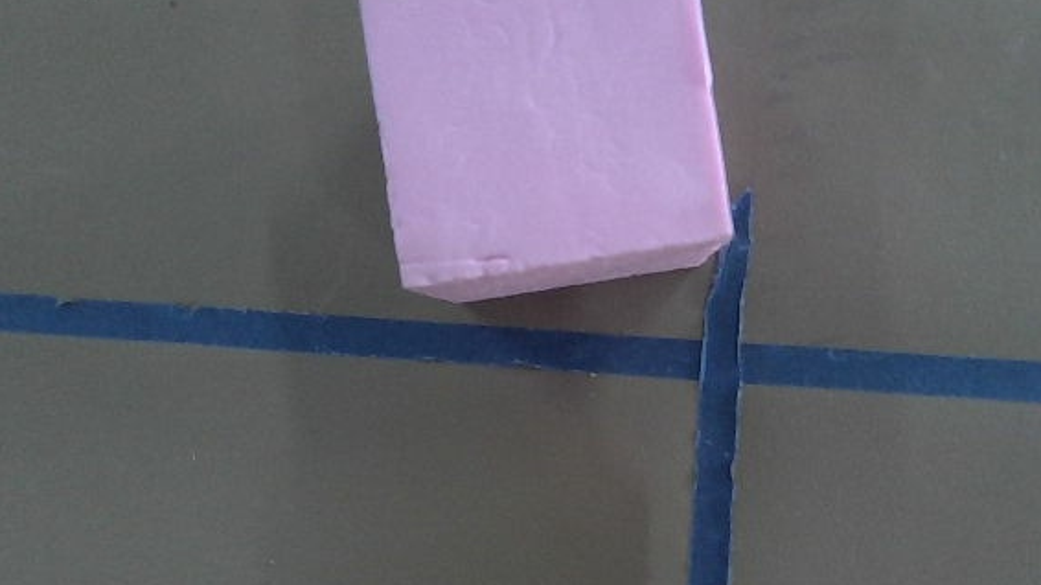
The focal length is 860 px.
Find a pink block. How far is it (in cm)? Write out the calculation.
Location: (541, 65)
Opposite edges: (379, 125), (710, 76)
Span in the image = sqrt((710 - 379)^2 + (125 - 76)^2) = 335 px
True span: about 5.8 cm
Distance from the camera = focal length * true span / span in the image = 860 * 5.8 / 335 = 14.9 cm
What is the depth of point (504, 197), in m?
0.149
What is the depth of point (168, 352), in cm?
21.0
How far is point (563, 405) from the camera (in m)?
0.205
